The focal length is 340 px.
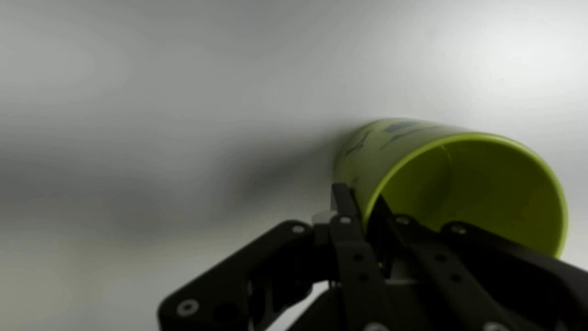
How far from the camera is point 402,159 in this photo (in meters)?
0.13

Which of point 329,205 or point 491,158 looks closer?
point 491,158

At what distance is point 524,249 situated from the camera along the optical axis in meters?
0.11

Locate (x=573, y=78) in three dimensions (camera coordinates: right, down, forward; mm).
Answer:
(179, -57, 218)

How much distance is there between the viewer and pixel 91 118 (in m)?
0.22

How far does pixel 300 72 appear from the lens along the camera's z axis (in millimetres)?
214

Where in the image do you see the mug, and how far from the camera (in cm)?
(487, 188), 18.5 cm

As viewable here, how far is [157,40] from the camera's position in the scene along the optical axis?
0.682 ft

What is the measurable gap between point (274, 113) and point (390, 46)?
84 mm

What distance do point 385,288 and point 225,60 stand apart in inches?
6.79

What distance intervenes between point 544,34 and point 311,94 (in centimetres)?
14.9

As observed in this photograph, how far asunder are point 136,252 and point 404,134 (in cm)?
20.2

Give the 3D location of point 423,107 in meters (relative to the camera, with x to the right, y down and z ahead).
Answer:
(0.083, -0.039, 0.221)

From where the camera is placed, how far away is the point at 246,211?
0.777 feet

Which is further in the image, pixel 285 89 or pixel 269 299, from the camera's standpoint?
pixel 285 89

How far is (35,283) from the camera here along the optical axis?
24.8 cm

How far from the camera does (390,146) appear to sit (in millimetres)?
153
